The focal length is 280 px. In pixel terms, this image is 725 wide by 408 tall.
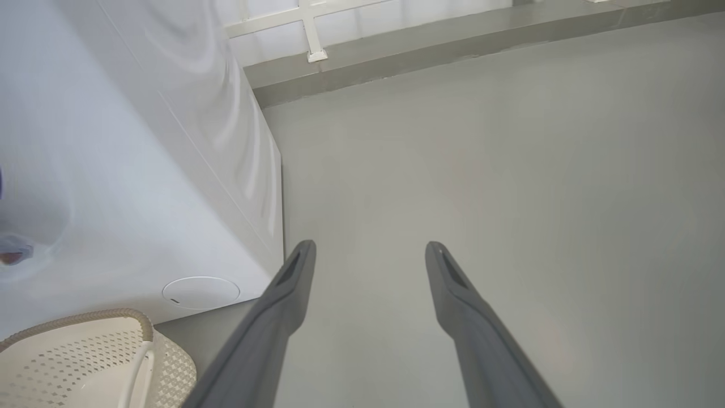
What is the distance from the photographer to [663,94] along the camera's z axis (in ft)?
2.396

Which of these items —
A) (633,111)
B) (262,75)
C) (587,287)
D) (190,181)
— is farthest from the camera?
(262,75)

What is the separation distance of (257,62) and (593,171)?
1.205 meters

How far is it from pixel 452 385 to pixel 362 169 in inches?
20.19

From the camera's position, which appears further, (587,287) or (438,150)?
(438,150)

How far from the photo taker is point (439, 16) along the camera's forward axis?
113.1 centimetres

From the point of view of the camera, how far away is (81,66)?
198 mm

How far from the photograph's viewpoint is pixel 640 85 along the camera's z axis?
2.529ft

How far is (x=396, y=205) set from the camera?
617 mm

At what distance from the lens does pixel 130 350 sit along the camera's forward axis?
447 mm

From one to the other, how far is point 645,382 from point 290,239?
0.616 metres

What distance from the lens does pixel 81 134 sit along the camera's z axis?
23.3 cm

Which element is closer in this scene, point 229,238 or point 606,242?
point 229,238

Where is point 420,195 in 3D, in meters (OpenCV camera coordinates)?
(0.132, -0.074, 0.626)

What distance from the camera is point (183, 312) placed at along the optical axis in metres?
0.471

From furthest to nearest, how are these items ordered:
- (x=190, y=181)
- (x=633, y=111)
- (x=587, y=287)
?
(x=633, y=111)
(x=587, y=287)
(x=190, y=181)

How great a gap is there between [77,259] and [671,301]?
843 millimetres

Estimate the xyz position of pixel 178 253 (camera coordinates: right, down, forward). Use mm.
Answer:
(-244, 33, 364)

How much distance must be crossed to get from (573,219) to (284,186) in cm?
64.8

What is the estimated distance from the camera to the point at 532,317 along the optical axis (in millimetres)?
427

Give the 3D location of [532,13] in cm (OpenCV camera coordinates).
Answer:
(66.4, -83.6, 104.2)

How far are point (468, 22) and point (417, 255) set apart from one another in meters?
1.060

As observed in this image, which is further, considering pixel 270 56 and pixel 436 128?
pixel 270 56
